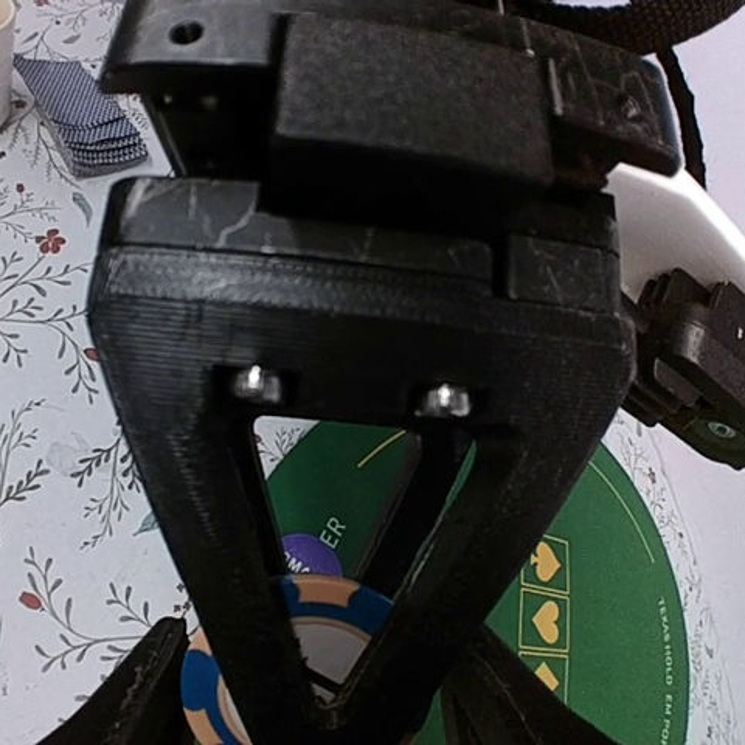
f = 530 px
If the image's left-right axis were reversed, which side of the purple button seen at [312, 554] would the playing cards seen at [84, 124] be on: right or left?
Right
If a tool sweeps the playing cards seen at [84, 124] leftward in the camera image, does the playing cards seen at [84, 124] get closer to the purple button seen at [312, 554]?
No
